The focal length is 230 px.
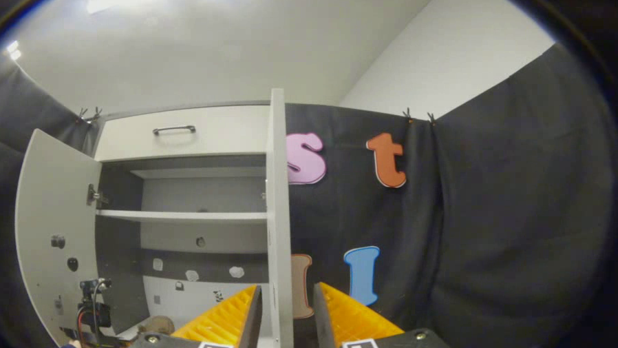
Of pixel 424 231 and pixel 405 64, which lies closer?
pixel 424 231

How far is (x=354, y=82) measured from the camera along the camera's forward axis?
253.7 centimetres

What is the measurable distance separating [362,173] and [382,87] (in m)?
1.562

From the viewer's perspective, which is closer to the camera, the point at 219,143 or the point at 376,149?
the point at 219,143

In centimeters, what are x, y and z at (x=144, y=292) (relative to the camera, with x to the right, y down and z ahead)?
(-60.5, 49.0, 54.1)

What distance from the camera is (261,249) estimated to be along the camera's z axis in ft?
2.293

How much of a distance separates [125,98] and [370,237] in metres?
2.985

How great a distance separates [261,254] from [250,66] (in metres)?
2.129

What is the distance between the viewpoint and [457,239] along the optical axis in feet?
2.521

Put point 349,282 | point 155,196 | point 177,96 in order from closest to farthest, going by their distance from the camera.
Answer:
point 155,196 < point 349,282 < point 177,96

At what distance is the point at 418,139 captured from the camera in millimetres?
1014

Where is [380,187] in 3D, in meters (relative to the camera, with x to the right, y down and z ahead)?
(0.295, 0.060, 0.882)

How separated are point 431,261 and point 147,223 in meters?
1.181

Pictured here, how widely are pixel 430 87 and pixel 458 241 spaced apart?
1.251 m

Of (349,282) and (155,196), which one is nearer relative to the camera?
(155,196)

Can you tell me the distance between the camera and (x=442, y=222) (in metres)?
0.869

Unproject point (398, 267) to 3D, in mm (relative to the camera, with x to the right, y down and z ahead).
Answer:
(385, 427, 795)

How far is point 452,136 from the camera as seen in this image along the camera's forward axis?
94.3 cm

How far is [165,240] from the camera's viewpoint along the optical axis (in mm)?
634

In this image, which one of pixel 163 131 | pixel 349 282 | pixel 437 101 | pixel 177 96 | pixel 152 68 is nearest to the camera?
pixel 163 131

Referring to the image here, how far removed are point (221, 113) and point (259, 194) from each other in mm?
348

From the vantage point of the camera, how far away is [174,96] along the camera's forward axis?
2159 millimetres

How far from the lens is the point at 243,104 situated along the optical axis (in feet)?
1.844
